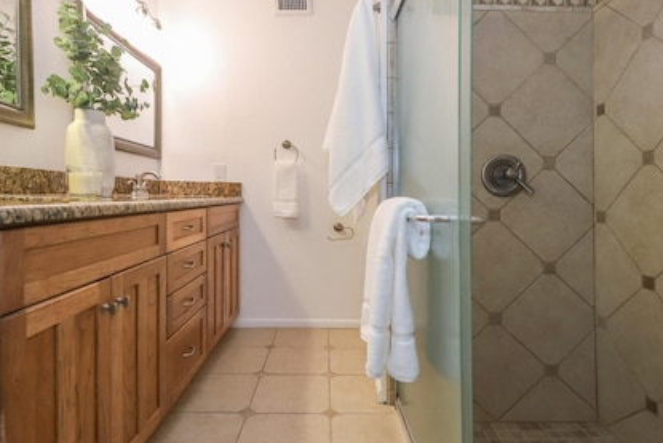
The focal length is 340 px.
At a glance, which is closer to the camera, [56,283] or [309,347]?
[56,283]

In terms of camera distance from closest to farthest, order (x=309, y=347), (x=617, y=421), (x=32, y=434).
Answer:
(x=32, y=434), (x=617, y=421), (x=309, y=347)

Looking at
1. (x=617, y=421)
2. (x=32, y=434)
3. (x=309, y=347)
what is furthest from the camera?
(x=309, y=347)

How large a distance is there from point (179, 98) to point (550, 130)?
2.11m

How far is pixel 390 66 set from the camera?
1.36 m

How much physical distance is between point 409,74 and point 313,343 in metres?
1.54

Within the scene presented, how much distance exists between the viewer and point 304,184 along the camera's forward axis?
2.21m

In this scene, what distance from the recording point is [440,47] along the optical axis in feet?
2.74

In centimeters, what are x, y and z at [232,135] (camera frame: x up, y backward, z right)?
(58, -221, -64)

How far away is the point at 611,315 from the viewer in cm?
119

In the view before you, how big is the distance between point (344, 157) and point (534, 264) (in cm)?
83

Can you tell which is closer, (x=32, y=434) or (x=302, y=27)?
(x=32, y=434)

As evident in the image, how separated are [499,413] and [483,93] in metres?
1.23

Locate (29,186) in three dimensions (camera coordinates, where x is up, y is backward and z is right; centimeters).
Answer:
(14, -130, -111)

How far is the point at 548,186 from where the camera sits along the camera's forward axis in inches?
48.8

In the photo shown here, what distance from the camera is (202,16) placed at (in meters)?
2.14

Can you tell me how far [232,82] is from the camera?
7.12 ft

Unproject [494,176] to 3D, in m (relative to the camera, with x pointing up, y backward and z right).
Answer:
(0.18, -1.25, 0.63)

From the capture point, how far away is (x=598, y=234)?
1.22m

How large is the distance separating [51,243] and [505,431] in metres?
1.52

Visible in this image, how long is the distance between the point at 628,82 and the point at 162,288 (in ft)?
5.61

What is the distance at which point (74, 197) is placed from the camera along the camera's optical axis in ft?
4.00
